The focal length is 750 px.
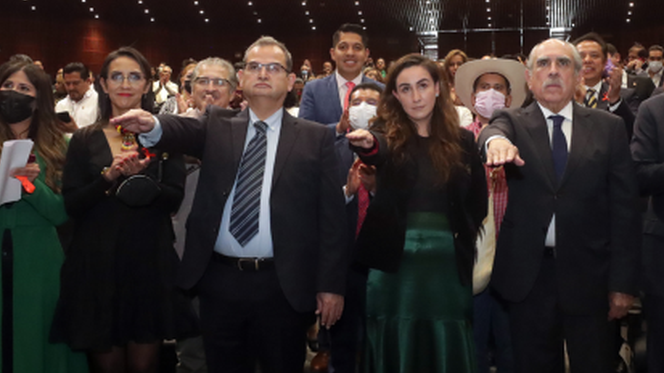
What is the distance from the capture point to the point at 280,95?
2731 mm

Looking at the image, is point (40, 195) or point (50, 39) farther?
point (50, 39)

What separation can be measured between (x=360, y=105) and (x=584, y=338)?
48.4 inches

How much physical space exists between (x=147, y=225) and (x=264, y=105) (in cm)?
61

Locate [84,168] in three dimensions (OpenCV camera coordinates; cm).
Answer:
(-87, -6, 274)

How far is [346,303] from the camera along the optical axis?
11.5 feet

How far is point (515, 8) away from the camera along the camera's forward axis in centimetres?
1607

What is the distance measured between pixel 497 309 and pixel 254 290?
4.78ft

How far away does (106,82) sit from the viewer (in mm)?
2806

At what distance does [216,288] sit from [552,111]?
4.48ft

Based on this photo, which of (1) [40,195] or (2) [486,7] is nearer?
(1) [40,195]

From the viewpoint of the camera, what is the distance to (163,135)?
2552mm

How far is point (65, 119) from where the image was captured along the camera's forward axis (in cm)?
302

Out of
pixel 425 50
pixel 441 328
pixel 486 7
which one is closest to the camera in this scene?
pixel 441 328

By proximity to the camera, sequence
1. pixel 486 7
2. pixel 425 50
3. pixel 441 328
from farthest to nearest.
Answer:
pixel 425 50 → pixel 486 7 → pixel 441 328

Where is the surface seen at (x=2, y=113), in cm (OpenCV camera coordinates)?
(-117, -26, 282)

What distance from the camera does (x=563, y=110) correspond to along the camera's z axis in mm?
2709

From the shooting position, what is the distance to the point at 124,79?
2772mm

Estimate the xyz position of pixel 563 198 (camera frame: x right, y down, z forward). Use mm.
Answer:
(816, 42, 2581)

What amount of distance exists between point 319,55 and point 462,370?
17.2 meters

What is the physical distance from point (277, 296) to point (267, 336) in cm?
15

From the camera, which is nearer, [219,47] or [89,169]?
[89,169]

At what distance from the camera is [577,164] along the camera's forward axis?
2.59 m
